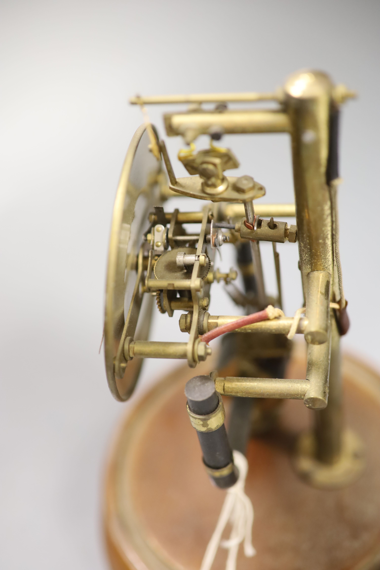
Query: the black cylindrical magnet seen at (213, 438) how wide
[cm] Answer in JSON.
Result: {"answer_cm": 1.0}
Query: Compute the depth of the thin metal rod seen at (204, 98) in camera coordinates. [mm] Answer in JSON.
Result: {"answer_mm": 278}
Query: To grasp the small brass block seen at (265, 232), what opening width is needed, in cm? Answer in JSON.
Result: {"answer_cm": 0.8}
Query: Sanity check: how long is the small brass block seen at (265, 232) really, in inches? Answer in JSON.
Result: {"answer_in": 0.7}
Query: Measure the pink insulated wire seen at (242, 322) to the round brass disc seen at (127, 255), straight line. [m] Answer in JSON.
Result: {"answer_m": 0.049}
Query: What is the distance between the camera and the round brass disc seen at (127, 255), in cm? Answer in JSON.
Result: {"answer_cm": 30.9}
